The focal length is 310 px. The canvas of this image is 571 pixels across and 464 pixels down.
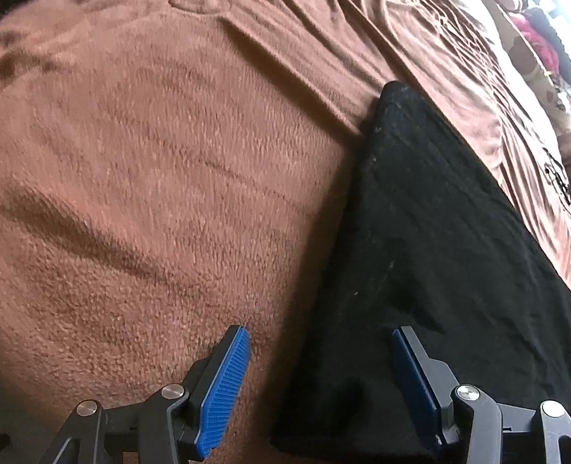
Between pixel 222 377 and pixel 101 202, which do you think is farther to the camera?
pixel 101 202

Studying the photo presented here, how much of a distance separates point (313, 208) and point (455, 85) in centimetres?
40.5

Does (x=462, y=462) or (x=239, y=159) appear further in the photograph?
(x=239, y=159)

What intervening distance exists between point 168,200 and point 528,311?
333 millimetres

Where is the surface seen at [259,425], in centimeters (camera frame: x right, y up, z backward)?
(-1.3, -8.4, -11.6)

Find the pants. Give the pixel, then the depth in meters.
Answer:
(440, 264), 0.185 meters

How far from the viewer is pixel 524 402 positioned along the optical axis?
0.596 feet

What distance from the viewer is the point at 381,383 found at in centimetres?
12.6

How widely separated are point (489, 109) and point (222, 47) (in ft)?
1.62

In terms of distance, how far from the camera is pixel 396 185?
0.19 metres

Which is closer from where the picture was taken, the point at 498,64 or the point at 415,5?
the point at 415,5

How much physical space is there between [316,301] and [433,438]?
8.7 centimetres

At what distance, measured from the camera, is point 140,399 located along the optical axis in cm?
9.7

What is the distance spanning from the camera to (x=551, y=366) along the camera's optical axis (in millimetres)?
225

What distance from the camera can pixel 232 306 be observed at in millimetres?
131

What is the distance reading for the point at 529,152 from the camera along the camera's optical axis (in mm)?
501

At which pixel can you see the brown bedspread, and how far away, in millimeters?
(114, 184), 123 millimeters

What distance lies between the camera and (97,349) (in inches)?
3.79

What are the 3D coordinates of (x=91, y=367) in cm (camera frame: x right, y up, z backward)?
(-7.5, -4.9, -9.2)
